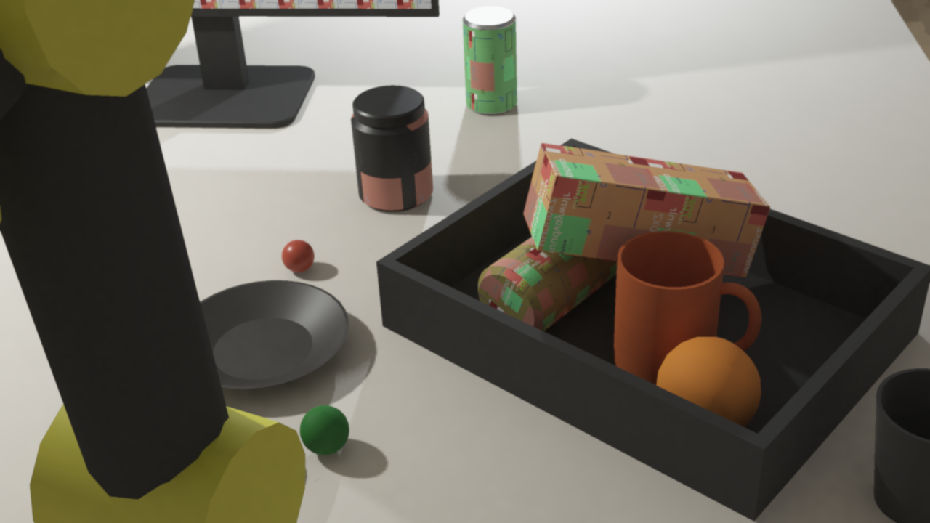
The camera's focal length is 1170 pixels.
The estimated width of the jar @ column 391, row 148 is 8.3 centimeters.
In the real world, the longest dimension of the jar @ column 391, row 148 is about 13.7 centimeters.
